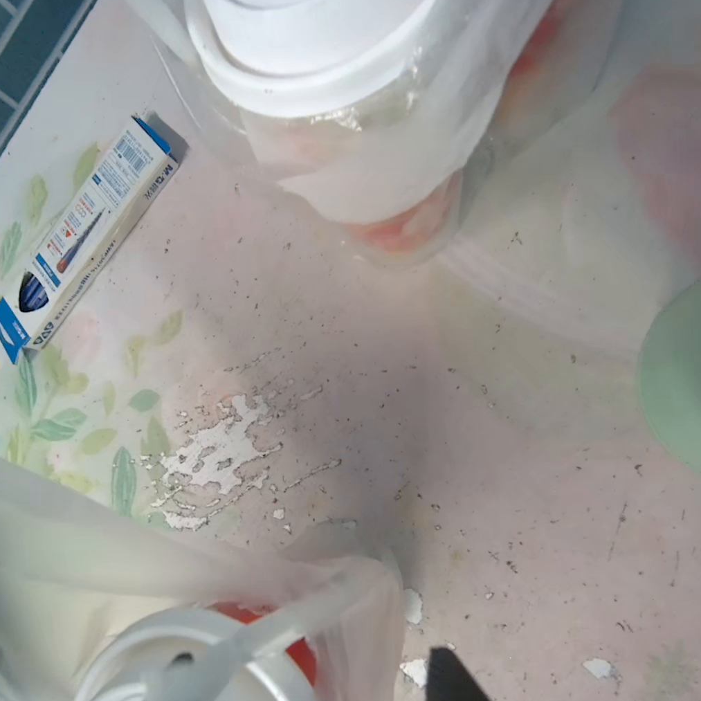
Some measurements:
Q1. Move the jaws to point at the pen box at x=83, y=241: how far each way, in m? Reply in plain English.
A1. Needs 0.172 m left and 0.032 m up to point at the pen box at x=83, y=241.

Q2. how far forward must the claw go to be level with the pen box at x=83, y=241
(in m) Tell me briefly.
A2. 0.310 m forward.

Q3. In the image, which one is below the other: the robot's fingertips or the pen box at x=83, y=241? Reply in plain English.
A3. In the image, the robot's fingertips are below the pen box at x=83, y=241.

